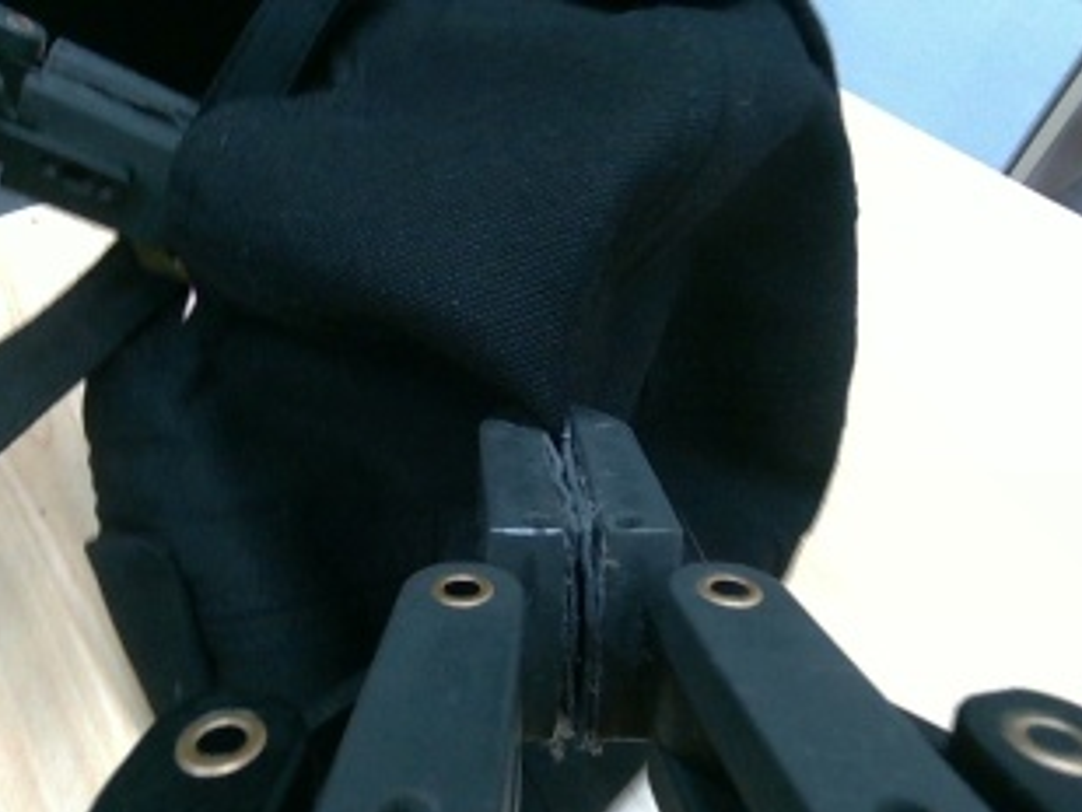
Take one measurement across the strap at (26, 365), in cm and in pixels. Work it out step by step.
Physical span ≈ 1.5 cm
Edges: (6, 340), (54, 401)
Span in pixels = √((54 − 6)² + (401 − 340)²) = 78 px
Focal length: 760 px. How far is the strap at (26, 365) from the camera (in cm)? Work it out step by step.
Distance from the camera = focal length × physical span ÷ span in pixels = 760 × 1.5 ÷ 78 = 14.6 cm
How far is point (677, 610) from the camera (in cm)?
6.8
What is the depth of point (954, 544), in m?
0.258
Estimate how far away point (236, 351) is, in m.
0.159
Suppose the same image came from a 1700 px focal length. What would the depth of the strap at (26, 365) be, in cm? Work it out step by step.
Distance from the camera = focal length × physical span ÷ span in pixels = 1700 × 1.5 ÷ 78 = 32.7 cm
